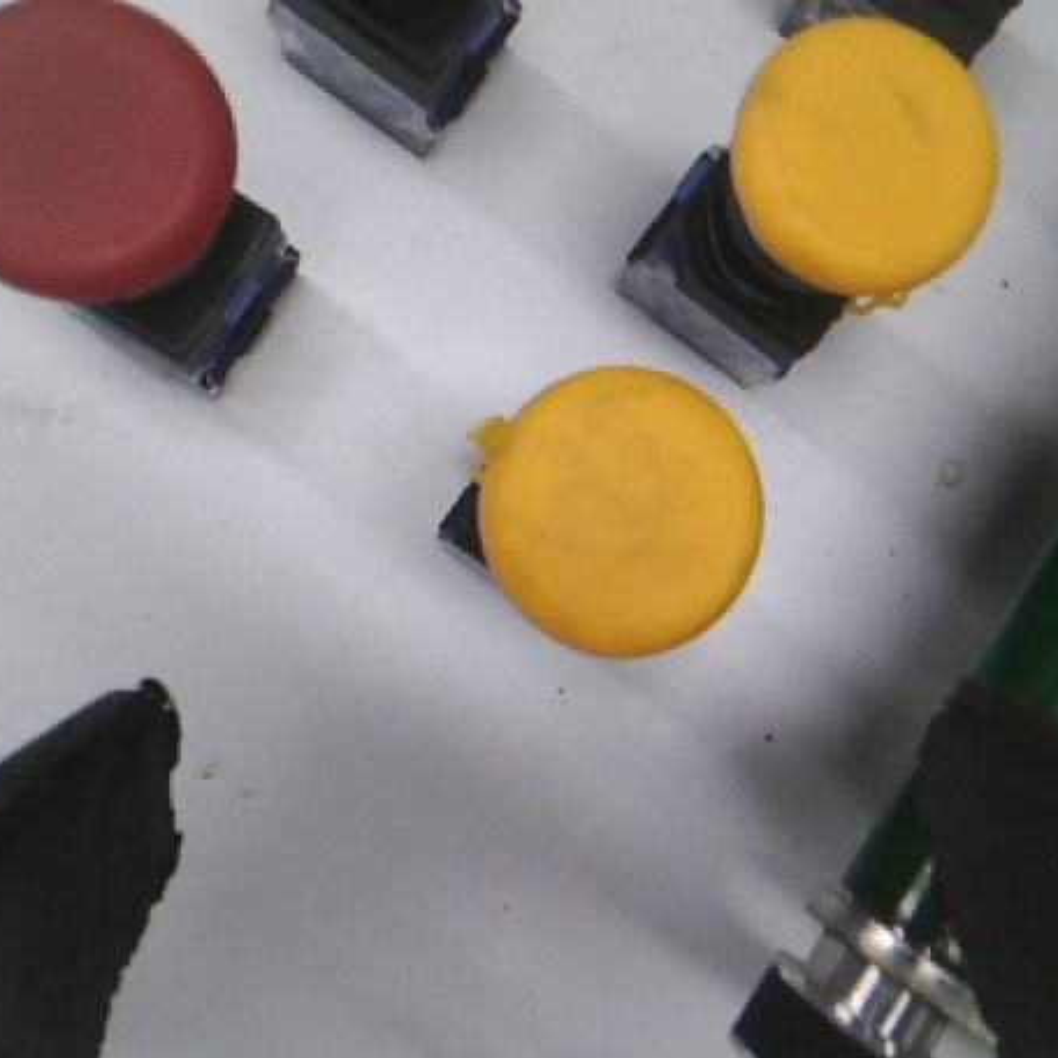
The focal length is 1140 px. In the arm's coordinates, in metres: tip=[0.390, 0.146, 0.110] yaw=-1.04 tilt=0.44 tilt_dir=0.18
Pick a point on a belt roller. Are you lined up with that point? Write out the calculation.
Belt roller: pixel (873, 977)
Going straight down, the gripper lands at: (455, 707)
Gap right in the picture ≈ 0.052 m
Gap up in the picture ≈ -0.027 m
Picture right, in the arm's axes = (cos(yaw), sin(yaw)) = (cos(-1.04), sin(-1.04)) = (0.506, -0.862)
Picture up, in the arm's axes = (-sin(yaw), cos(yaw)) = (0.862, 0.506)
Move = gap right × picture right + gap up × picture up = 0.052 × (0.506, -0.862) + (-0.027) × (0.862, 0.506) = (0.003, -0.058) m
Goal = tip + move = (0.390, 0.146) + (0.003, -0.058) = (0.393, 0.088) m
Length of the move = √(0.003² + (-0.058)²) = 0.058 m
Lined up (within 0.02 m)? 0.058 ≥ 0.02, so no
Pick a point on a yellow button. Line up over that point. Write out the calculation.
Yellow button: pixel (622, 509)
Going straight down, the gripper lands at: (455, 707)
Gap right in the picture ≈ 0.014 m
Gap up in the picture ≈ 0.035 m
Picture right, in the arm's axes = (cos(yaw), sin(yaw)) = (cos(-1.04), sin(-1.04)) = (0.506, -0.862)
Picture up, in the arm's axes = (-sin(yaw), cos(yaw)) = (0.862, 0.506)
Move = gap right × picture right + gap up × picture up = 0.014 × (0.506, -0.862) + 0.035 × (0.862, 0.506) = (0.037, 0.006) m
Goal = tip + move = (0.390, 0.146) + (0.037, 0.006) = (0.427, 0.152) m
Length of the move = √(0.037² + 0.006²) = 0.037 m
Lined up before the move (within 0.02 m)? 0.037 ≥ 0.02, so no
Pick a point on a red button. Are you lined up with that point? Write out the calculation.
Red button: pixel (75, 145)
Going straight down, the gripper lands at: (455, 707)
Gap right in the picture ≈ -0.057 m
Gap up in the picture ≈ 0.077 m
Picture right, in the arm's axes = (cos(yaw), sin(yaw)) = (cos(-1.04), sin(-1.04)) = (0.506, -0.862)
Picture up, in the arm's axes = (-sin(yaw), cos(yaw)) = (0.862, 0.506)
Move = gap right × picture right + gap up × picture up = -0.057 × (0.506, -0.862) + 0.077 × (0.862, 0.506) = (0.038, 0.088) m
Goal = tip + move = (0.390, 0.146) + (0.038, 0.088) = (0.428, 0.234) m
Length of the move = √(0.038² + 0.088²) = 0.096 m
Lined up (within 0.02 m)? 0.096 ≥ 0.02, so no
